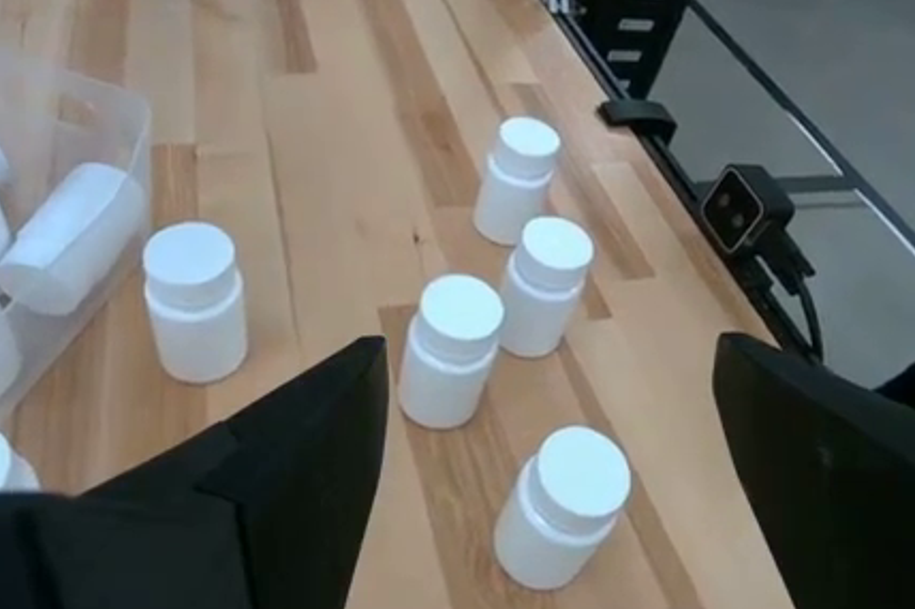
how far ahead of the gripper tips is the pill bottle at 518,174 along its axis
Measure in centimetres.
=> 28.8 cm along the approach axis.
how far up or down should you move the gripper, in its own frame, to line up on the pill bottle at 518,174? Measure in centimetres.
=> Move 4.1 cm down.
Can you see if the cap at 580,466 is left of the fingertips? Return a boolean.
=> false
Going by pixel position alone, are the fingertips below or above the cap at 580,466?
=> In the picture, the fingertips are above the cap at 580,466.
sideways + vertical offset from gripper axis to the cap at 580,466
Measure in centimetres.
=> It's 2.0 cm right and 10.7 cm down.
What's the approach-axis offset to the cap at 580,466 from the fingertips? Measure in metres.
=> I'd say 0.114 m.
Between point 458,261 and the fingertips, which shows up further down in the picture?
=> In the picture, the fingertips appear further down.
